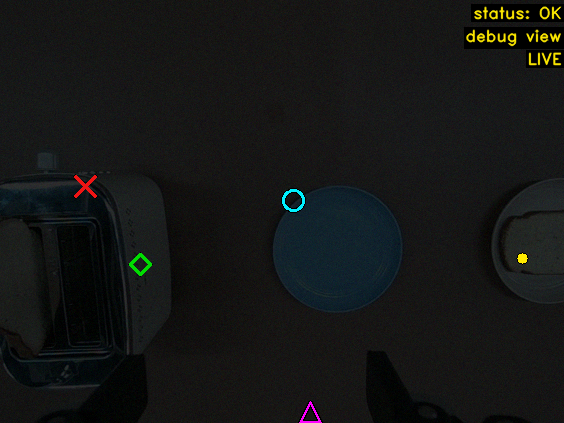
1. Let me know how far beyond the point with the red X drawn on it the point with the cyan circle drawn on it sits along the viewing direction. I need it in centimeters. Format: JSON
{"estimate_cm": 18.6}
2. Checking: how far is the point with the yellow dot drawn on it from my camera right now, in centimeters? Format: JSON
{"estimate_cm": 57.5}
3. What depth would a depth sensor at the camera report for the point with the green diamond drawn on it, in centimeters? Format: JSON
{"estimate_cm": 45.0}
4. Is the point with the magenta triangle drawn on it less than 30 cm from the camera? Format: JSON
{"estimate": false}
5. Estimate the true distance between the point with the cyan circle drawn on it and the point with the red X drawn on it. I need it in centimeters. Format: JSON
{"estimate_cm": 29.3}
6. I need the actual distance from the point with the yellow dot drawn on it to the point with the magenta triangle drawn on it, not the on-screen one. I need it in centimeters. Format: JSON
{"estimate_cm": 42.7}
